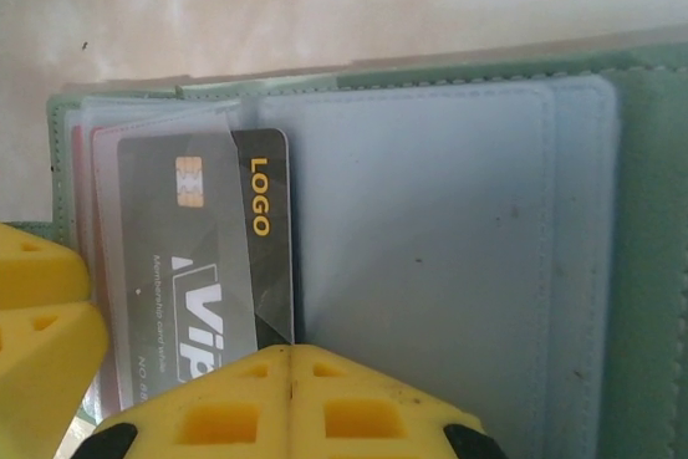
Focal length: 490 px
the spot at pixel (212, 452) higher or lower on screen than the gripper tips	lower
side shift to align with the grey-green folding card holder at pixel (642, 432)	right: 5 cm
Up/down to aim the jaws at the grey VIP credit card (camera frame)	up
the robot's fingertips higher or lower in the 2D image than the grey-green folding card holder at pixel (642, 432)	higher
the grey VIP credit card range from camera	11 cm
